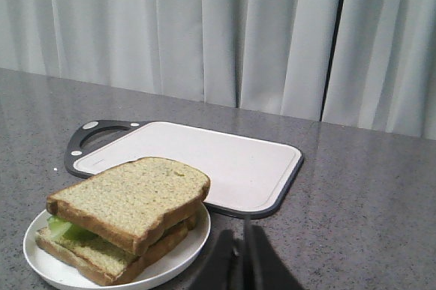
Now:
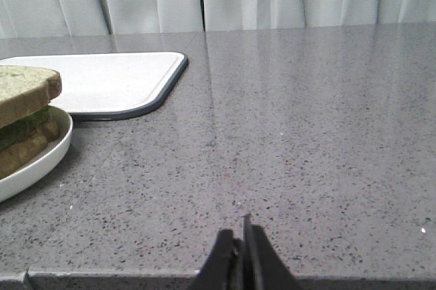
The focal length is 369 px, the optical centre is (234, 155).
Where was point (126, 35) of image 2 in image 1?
[250, 112]
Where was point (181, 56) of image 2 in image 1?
[299, 154]
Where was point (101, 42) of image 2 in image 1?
[229, 116]
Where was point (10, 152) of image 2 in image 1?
[164, 242]
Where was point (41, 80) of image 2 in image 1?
[198, 188]
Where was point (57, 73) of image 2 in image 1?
[208, 180]
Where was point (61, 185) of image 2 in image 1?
hidden
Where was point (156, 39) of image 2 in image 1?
[276, 122]
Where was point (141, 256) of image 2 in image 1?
out of view
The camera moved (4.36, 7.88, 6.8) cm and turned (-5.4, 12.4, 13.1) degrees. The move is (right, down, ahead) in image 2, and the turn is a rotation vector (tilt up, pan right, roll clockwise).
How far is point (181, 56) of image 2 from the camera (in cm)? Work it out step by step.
Same point in image 1: (299, 154)
Lens distortion: small
With the camera's turn undone = (299, 154) rotated by (5.4, -12.4, -13.1) degrees = (213, 114)
Disparity in y = 114 − 56 = 58 px
Pixels from centre = 114 − 155 = -41 px
Depth = (focal length × move down − pixels from centre × move ahead) ÷ disparity = (369 × 7.88 − (-41) × 6.8) ÷ 58 = (2907.72 − (-278.8)) ÷ 58 = 3186.52 ÷ 58 = 54.9 cm
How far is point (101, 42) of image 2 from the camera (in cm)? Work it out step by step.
Same point in image 1: (229, 116)
Lens distortion: small
With the camera's turn undone = (229, 116) rotated by (5.4, -12.4, -13.1) degrees = (134, 90)
Disparity in y = 90 − 42 = 48 px
Pixels from centre = 90 − 155 = -65 px
Depth = (focal length × move down − pixels from centre × move ahead) ÷ disparity = (369 × 7.88 − (-65) × 6.8) ÷ 48 = (2907.72 − (-442)) ÷ 48 = 3349.72 ÷ 48 = 69.8 cm
